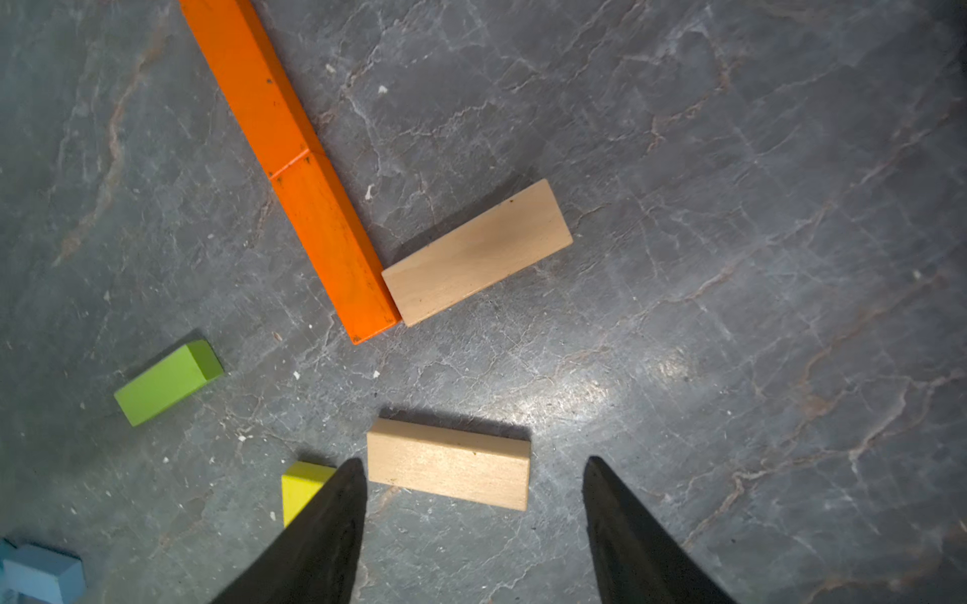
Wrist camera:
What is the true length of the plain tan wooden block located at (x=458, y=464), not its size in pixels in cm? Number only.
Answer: 9.0
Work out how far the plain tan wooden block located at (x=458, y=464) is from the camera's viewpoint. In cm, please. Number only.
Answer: 18.2
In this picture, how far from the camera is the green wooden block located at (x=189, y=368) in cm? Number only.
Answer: 21.0
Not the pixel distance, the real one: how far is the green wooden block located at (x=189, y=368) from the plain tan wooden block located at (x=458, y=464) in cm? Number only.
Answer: 17.6
